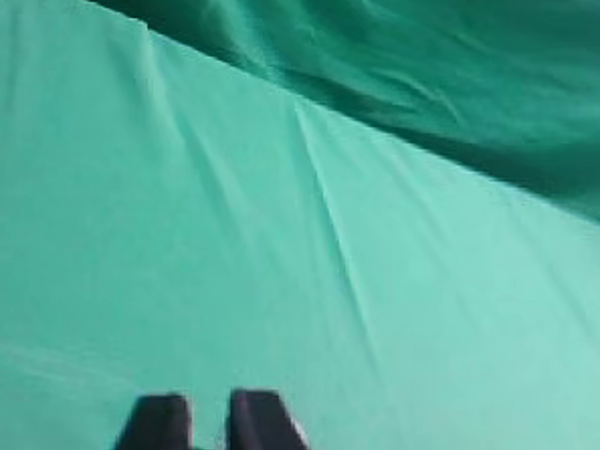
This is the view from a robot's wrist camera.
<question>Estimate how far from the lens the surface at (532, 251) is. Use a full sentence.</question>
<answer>The depth of the surface at (532, 251) is 803 mm.</answer>
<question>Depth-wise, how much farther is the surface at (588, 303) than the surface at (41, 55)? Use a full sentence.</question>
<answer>The distance from the camera to the surface at (588, 303) exceeds that to the surface at (41, 55) by 181 mm.</answer>
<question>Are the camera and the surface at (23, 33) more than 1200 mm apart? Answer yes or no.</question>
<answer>No</answer>
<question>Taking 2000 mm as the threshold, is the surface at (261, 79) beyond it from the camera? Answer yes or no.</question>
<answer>No</answer>
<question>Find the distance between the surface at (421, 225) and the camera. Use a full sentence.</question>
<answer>The depth at the surface at (421, 225) is 726 mm.</answer>
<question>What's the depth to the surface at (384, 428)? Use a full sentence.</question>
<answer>Measured from the camera, the surface at (384, 428) is 522 mm away.</answer>
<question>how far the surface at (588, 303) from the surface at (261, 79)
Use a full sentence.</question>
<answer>A straight line from the surface at (588, 303) to the surface at (261, 79) would be 302 mm long.</answer>
